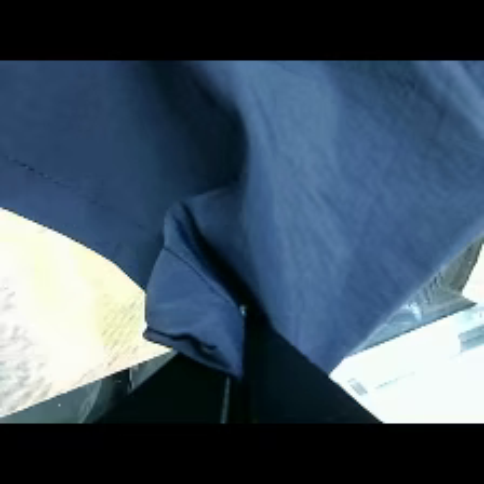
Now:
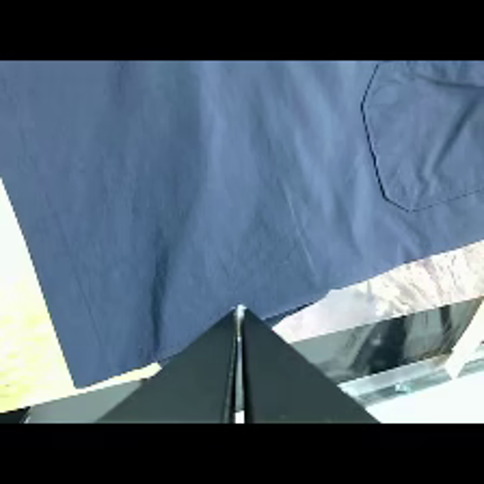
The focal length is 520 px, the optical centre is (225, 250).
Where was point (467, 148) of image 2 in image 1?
out of view
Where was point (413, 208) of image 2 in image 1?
out of view
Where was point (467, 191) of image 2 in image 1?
out of view
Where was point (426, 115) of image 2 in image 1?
out of view
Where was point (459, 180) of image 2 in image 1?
out of view
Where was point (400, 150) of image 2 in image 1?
out of view
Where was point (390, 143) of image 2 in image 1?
out of view
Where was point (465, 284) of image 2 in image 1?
out of view
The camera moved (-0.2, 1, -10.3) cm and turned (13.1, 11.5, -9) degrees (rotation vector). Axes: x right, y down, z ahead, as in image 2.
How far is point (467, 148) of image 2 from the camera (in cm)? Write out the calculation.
Match in image 1: out of view, so can't triangulate
Depth by eye ≈ 42.4 cm
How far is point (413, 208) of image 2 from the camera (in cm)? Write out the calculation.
Match in image 1: out of view, so can't triangulate
Depth by eye ≈ 41.0 cm
